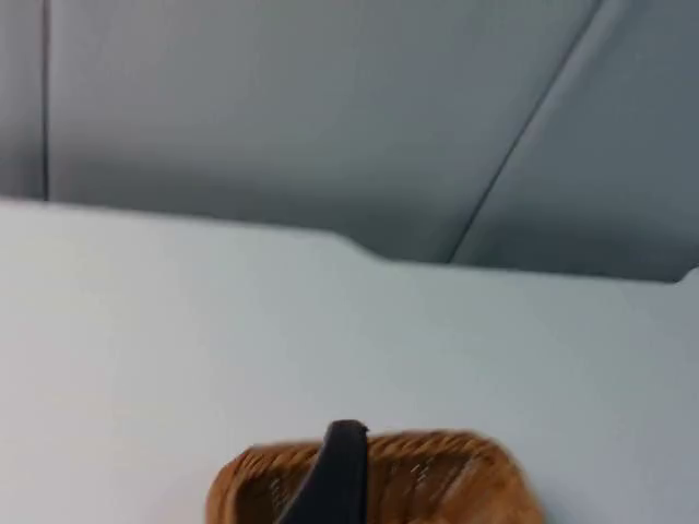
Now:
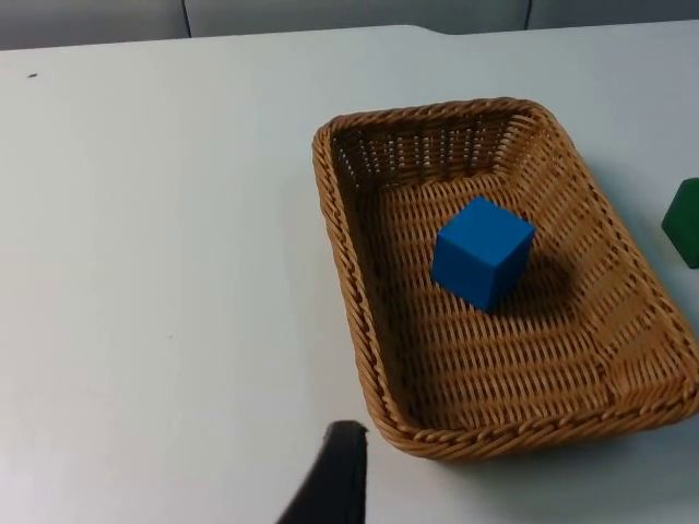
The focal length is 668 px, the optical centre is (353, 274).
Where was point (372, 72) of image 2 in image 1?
[277, 316]
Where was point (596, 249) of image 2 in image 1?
out of view
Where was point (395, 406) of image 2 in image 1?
out of view
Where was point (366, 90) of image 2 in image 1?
[268, 344]
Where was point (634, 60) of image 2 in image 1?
[565, 338]
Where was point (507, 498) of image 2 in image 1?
out of view
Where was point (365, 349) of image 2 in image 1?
out of view
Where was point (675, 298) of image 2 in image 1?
out of view
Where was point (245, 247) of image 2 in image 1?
out of view
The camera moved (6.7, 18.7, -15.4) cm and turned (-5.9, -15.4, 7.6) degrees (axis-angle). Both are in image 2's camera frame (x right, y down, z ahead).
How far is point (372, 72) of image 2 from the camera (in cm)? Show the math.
In image 1: (277, 316)
Lens distortion: small
With the camera's turn undone = (277, 316) rotated by (5.9, 15.4, -7.6) degrees = (459, 245)
Shift in y = 245 − 72 = 173 px
Pixels from centre = 245 − 274 = -29 px
Depth = (focal length × move down − pixels from centre × move ahead) / shift = (668 × 18.7 − (-29) × (-15.4)) / 173 = (12491.6 − 446.6) / 173 = 12045 / 173 = 69.6 cm
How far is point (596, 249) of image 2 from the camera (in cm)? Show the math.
In image 1: out of view, so can't triangulate
Depth by eye ≈ 46.9 cm
